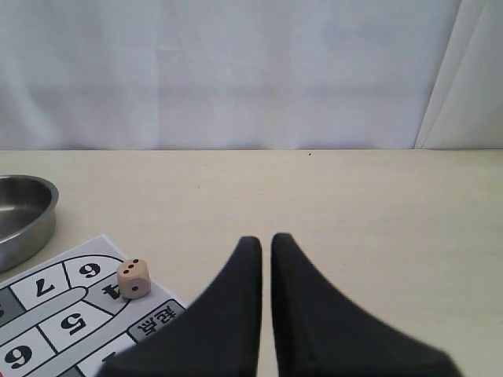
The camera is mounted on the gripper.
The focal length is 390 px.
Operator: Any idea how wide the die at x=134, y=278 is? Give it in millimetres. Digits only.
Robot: 29
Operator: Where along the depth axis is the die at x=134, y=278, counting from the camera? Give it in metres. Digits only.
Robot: 0.383
